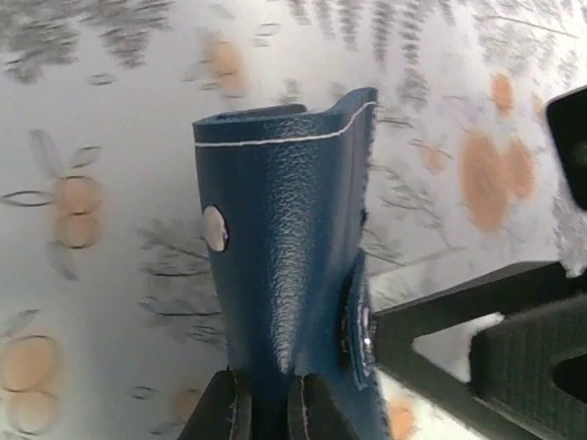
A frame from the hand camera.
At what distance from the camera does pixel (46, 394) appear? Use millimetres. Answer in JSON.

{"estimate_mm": 118}

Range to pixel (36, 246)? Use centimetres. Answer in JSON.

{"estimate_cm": 11.9}

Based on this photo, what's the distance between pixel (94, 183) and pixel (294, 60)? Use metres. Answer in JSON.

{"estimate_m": 0.083}

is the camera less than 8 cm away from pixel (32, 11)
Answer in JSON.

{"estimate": false}

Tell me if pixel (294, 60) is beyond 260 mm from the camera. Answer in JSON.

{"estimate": false}

